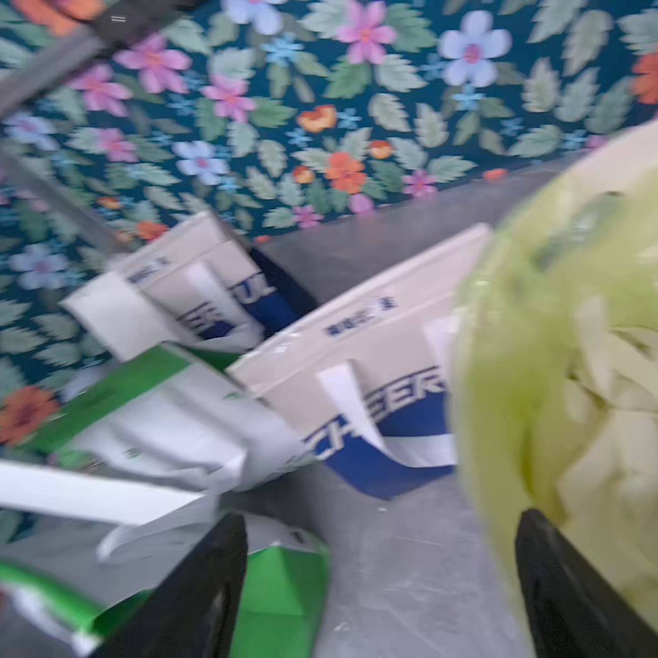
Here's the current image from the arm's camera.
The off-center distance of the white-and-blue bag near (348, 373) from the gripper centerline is 18 millimetres to the left.
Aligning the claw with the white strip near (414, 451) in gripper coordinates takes 37 millimetres to the right and 159 millimetres down.
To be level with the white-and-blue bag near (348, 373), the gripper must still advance 162 millimetres.
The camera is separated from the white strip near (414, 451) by 333 millimetres.
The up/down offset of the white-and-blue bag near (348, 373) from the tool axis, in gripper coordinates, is 65 millimetres down.
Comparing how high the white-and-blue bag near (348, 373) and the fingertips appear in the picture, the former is higher.
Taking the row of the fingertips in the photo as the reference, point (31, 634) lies below it.
